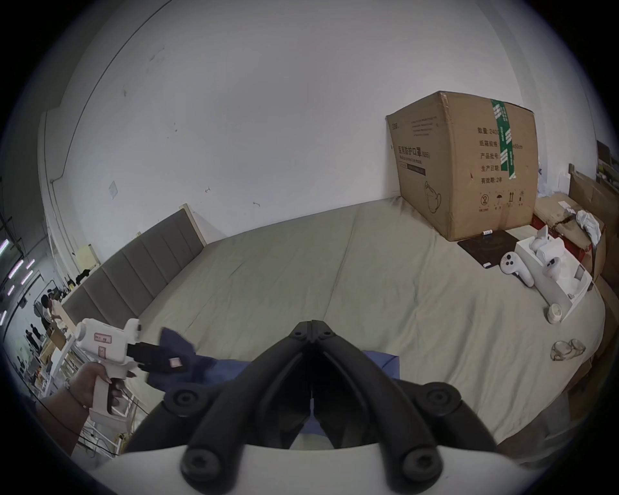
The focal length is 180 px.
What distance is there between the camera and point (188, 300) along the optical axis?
2.249 feet

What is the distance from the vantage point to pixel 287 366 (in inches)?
2.67

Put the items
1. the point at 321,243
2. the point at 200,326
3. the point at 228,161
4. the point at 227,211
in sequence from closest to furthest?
the point at 200,326 < the point at 321,243 < the point at 228,161 < the point at 227,211

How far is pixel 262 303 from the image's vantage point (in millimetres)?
542

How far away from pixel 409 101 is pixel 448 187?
0.720 m

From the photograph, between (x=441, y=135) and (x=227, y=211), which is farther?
(x=227, y=211)

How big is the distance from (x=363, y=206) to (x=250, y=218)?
2.511 ft

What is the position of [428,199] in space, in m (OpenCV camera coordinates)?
(0.496, -0.202, 0.645)

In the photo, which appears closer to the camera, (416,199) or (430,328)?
(430,328)

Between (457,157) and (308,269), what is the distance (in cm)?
61.4

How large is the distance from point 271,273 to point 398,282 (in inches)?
17.63

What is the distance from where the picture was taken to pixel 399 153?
0.838 metres

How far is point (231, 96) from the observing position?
813 mm

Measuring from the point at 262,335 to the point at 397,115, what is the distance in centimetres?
105.5

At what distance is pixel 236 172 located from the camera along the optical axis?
1.081 m

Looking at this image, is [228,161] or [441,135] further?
[228,161]

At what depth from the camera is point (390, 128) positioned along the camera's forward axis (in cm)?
83.6

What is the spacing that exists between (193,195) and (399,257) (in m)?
1.406

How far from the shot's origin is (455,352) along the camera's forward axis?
0.785ft

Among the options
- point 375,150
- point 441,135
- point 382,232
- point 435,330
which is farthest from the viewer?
point 375,150

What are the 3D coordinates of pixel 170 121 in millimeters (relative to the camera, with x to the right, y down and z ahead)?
(-1038, -946, 882)

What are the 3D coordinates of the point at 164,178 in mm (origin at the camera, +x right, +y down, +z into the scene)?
(-1196, -575, 1123)

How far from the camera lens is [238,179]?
3.632 ft
